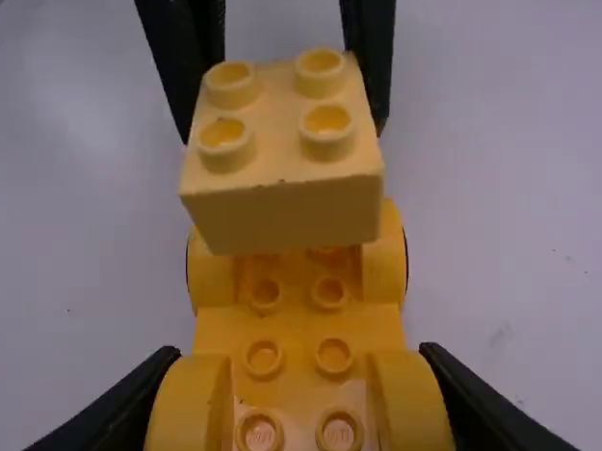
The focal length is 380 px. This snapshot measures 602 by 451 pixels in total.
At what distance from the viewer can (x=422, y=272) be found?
4.90 inches

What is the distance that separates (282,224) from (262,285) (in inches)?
1.36

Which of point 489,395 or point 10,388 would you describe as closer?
point 489,395

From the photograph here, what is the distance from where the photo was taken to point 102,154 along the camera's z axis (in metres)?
0.171

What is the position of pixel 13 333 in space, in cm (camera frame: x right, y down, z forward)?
(-8.9, 3.3, 11.5)

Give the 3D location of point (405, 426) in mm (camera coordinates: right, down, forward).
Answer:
(19, 36, 67)

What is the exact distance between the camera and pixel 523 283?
0.121 metres

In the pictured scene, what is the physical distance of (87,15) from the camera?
0.277 meters

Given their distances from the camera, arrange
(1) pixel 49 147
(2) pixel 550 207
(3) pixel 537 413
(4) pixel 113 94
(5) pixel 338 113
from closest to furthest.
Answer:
1. (5) pixel 338 113
2. (3) pixel 537 413
3. (2) pixel 550 207
4. (1) pixel 49 147
5. (4) pixel 113 94

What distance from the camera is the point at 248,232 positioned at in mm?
69

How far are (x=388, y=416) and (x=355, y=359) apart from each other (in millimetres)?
19

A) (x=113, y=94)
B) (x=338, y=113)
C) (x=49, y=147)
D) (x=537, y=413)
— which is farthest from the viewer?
(x=113, y=94)

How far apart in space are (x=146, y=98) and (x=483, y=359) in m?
0.195

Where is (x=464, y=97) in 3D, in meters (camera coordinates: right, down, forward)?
(0.083, -0.065, 0.191)

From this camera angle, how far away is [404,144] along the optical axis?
16.8 cm

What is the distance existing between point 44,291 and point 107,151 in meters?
0.074

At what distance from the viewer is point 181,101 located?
0.077 m

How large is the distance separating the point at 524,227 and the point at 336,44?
0.159 m

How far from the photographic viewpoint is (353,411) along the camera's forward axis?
0.077m

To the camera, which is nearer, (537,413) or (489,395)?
(489,395)

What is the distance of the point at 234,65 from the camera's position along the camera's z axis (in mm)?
73

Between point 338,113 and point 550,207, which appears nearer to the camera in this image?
point 338,113

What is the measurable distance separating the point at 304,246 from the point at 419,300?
0.060 metres
